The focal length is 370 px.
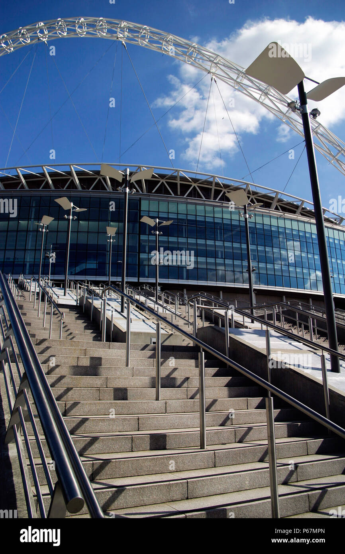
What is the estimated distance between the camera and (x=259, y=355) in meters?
7.37

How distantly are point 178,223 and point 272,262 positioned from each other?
13104 mm

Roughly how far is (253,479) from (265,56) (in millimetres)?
9864

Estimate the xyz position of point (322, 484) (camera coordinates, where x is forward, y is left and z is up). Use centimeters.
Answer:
(414, -170, -234)

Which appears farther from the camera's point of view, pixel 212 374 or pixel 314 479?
pixel 212 374

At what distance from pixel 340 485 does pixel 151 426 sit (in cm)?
224

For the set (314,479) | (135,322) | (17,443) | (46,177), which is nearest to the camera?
(17,443)

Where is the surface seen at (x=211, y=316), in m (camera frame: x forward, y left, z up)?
(20.48, -2.17, -2.19)

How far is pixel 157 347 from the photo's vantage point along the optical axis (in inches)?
226

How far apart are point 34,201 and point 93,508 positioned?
4870 cm

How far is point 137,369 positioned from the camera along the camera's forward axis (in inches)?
239

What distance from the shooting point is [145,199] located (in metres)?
46.3

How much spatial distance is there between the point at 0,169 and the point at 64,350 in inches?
1739

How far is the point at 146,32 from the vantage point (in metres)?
30.4

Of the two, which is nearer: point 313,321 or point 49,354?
point 49,354

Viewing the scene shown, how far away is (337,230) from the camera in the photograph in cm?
5459

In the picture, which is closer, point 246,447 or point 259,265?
point 246,447

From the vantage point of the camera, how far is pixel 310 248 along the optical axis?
50.7 m

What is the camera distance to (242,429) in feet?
16.1

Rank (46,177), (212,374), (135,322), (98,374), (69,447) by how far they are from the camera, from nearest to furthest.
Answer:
(69,447) < (98,374) < (212,374) < (135,322) < (46,177)

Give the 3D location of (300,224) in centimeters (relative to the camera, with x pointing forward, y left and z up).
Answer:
(5119, -1784, 737)

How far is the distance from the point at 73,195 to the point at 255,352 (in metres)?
42.7

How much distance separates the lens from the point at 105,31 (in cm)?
3112
